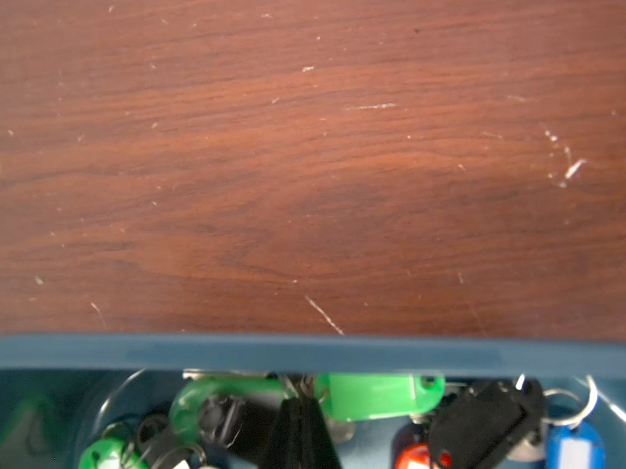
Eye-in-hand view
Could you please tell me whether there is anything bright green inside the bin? Yes, there are bright green items inside the bin.
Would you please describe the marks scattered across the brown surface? The brown surface has small pale scratches and specks scattered across it.
Which is more close to camera, the spot at pixel (117, 142) or the green-tagged key at (376, 396)? the green-tagged key at (376, 396)
Give the depth of the spot at pixel (200, 299) relative to the camera. Use cm. 10.8 cm
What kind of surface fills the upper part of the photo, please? A reddish-brown wood-grain surface
Which is at less depth: the spot at pixel (452, 448) or the spot at pixel (409, 34)? the spot at pixel (452, 448)
From this vantage point, how far off is the spot at pixel (166, 394) (cm)? 9.8 cm
